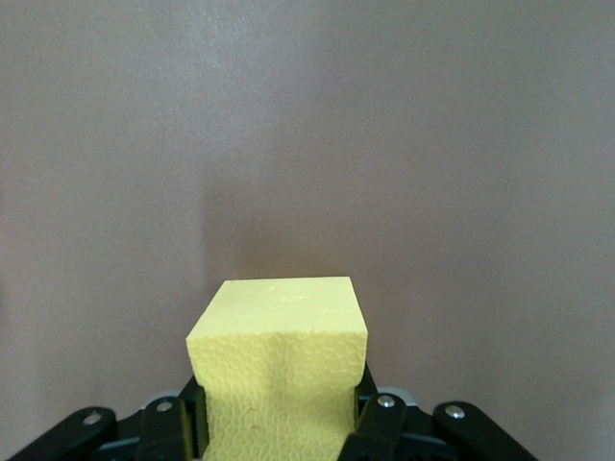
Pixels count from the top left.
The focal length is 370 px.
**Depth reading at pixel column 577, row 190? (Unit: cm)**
17.9 cm

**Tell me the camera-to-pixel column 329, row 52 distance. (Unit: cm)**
16.5 cm

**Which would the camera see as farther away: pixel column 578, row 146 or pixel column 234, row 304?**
pixel column 578, row 146

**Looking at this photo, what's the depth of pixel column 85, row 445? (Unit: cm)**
9.7 cm

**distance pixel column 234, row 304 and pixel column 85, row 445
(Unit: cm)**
6.2 cm

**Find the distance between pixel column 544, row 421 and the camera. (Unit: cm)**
19.9 cm

